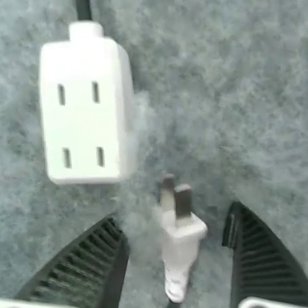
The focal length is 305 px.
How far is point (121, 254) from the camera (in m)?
0.112
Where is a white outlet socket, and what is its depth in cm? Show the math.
Pixel: (85, 102)
Edges: (84, 21), (89, 183)
Apparent size = √((89 − 84)² + (183 − 21)²) = 162 px
Actual size ≈ 5.7 cm
Distance from the camera = focal length × actual size / apparent size = 305 × 5.7 / 162 = 10.7 cm
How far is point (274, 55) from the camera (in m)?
0.112
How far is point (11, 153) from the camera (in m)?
0.131
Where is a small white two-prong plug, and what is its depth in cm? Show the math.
Pixel: (178, 239)
Edges: (161, 240), (205, 235)
Apparent size = √((205 − 161)² + (240 − 235)²) = 44 px
Actual size ≈ 1.7 cm
Distance from the camera = focal length × actual size / apparent size = 305 × 1.7 / 44 = 11.8 cm
